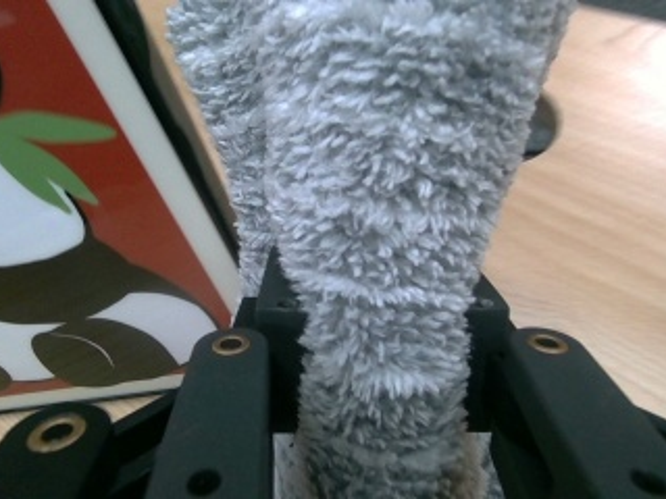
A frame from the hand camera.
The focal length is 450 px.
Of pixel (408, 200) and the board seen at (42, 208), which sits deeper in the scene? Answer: My answer is the board seen at (42, 208).
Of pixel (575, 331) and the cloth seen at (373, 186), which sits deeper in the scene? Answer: My answer is pixel (575, 331).
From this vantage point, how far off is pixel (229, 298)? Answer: Close to 15.2 cm.
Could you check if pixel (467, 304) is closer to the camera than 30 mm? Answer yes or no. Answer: no
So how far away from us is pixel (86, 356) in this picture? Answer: Maybe 17.4 cm.
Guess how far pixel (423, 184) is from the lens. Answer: Around 6.7 cm.
